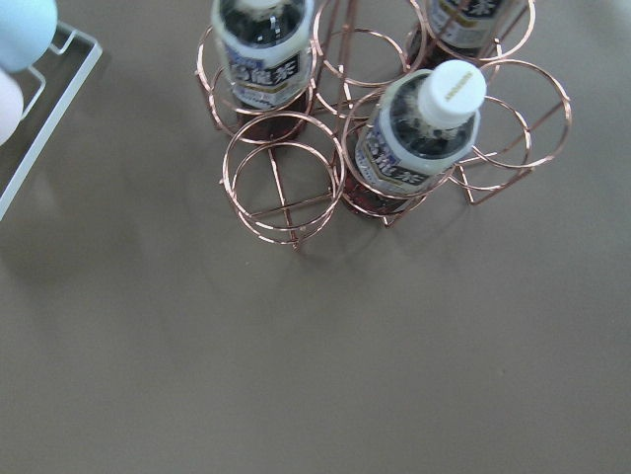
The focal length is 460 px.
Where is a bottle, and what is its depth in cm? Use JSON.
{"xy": [421, 127], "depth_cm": 25.3}
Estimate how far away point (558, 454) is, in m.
0.408
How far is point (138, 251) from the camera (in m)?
0.421
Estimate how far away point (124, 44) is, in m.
0.454
